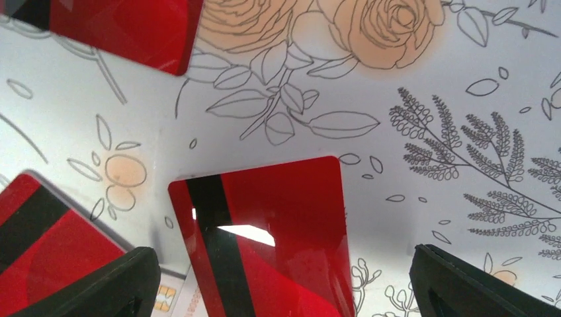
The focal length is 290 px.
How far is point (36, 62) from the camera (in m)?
0.077
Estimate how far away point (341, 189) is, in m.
0.091
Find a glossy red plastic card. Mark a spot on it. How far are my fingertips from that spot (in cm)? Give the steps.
Where the fingertips would meet: pixel (287, 261), depth: about 9.5 cm
Glossy red plastic card: pixel (262, 214), depth: about 9.3 cm
Ahead = object depth - fingertip depth = 9.3 - 9.5 = -0.2 cm
Right of the fingertips: about -0.8 cm
Down from the fingertips: about -1.6 cm
Total distance = sqrt(ahead^2 + right^2 + down^2) = sqrt((-0.2)^2 + (-0.8)^2 + (-1.6)^2) = 1.8 cm
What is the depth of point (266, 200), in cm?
9.2
